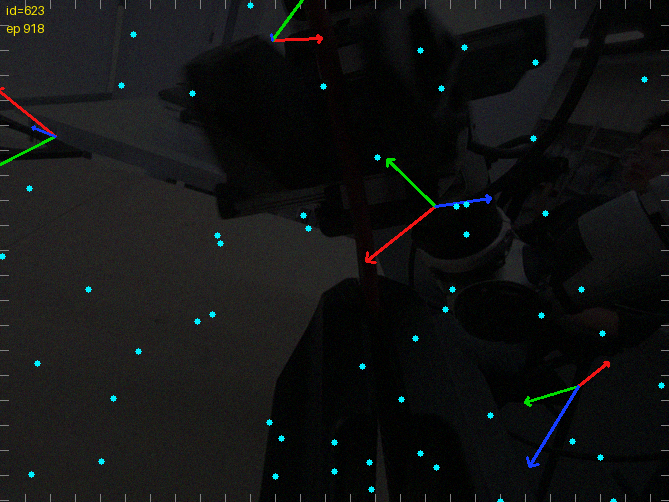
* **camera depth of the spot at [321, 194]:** 5.1 inches
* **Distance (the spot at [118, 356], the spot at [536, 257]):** 12.2 inches
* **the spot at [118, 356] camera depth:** 11.3 inches
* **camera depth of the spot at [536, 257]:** 11.9 inches
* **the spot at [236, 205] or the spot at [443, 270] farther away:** The spot at [443, 270]
